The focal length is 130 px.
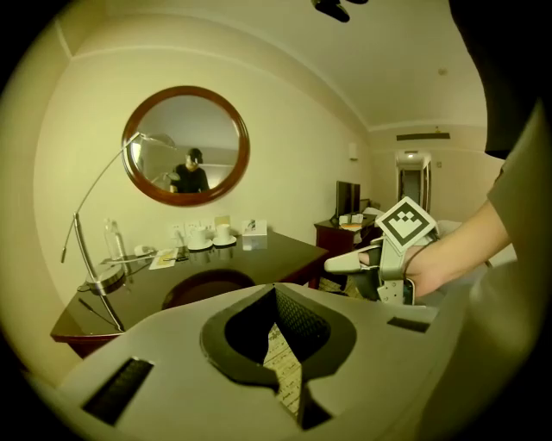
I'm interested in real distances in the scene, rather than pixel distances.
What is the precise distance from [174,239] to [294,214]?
0.987 metres

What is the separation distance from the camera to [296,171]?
1188mm

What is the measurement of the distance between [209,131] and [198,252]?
750 mm

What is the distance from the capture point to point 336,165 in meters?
1.638

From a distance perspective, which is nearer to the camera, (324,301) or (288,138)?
(324,301)

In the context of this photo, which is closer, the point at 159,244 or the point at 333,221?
the point at 159,244

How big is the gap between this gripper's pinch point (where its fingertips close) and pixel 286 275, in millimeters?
378

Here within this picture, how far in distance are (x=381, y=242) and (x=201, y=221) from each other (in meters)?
0.855

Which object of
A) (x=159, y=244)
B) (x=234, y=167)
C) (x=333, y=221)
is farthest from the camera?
(x=333, y=221)

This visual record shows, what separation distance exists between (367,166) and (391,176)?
2.335ft

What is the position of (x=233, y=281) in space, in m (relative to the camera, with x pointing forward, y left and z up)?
(0.419, 0.137, -0.217)

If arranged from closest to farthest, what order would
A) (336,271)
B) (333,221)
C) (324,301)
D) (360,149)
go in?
(324,301) < (336,271) < (333,221) < (360,149)

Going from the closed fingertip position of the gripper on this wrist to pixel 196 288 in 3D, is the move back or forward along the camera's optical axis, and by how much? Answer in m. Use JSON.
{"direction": "forward", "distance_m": 0.252}

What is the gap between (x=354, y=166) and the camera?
6.717ft

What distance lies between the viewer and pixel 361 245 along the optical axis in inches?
80.33

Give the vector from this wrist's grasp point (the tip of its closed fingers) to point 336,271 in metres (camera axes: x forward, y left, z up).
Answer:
(0.106, -0.109, -0.044)

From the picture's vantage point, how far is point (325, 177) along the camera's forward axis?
1491mm

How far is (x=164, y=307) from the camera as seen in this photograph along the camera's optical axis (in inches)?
10.29

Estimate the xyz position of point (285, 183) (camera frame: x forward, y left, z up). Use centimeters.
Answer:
(112.5, -10.8, 30.9)

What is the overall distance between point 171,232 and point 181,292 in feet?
1.538

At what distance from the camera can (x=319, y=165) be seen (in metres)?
1.398

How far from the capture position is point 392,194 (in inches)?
99.78

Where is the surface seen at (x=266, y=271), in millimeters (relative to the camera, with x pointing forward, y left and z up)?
(478, 22, -202)

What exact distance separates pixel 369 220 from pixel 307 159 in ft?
3.830

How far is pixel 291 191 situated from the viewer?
1.185 meters

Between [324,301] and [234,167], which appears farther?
[234,167]

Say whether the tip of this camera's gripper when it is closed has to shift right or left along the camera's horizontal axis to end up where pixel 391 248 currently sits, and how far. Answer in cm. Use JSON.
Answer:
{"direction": "right", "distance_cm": 14.9}
